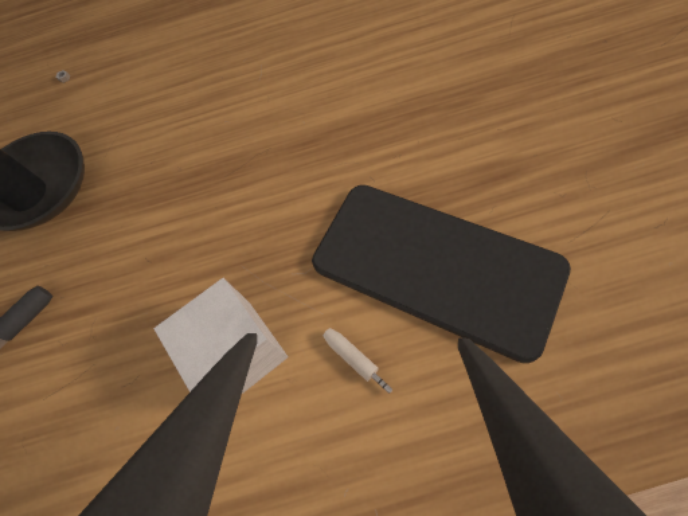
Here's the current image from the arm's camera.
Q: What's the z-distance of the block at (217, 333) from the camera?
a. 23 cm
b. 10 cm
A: a
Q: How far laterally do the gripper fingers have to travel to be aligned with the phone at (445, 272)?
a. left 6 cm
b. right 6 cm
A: b
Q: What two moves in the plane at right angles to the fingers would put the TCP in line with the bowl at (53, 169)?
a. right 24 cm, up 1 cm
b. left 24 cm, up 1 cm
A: b
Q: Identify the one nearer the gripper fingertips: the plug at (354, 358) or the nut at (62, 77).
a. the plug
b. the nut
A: a
